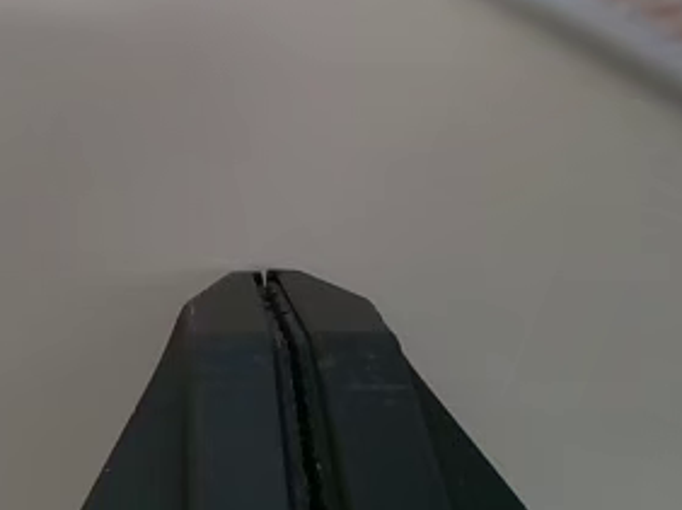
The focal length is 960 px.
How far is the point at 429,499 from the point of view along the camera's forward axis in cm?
6.6

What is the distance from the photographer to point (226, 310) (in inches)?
3.24

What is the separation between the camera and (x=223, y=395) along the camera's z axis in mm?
70

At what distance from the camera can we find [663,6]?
0.106 metres

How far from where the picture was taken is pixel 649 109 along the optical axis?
109 mm

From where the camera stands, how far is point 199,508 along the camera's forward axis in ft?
0.202

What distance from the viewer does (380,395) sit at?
0.072 m

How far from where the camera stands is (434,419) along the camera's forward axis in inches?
2.85

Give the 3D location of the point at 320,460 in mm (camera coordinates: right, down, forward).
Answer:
(-2, 14, 68)

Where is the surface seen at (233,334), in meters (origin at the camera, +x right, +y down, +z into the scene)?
(-0.009, 0.006, 0.077)

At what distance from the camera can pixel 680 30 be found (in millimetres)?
106
